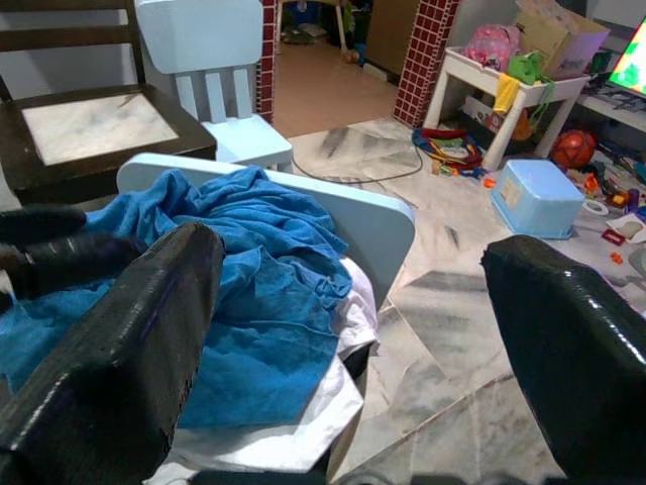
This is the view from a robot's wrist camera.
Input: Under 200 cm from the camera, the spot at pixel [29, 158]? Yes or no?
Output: Yes.
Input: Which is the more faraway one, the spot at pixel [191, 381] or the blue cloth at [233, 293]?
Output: blue cloth at [233, 293]
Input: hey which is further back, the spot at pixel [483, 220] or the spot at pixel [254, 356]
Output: spot at pixel [483, 220]
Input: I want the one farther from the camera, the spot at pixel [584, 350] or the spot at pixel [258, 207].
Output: spot at pixel [258, 207]
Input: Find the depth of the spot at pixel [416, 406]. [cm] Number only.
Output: 101.6
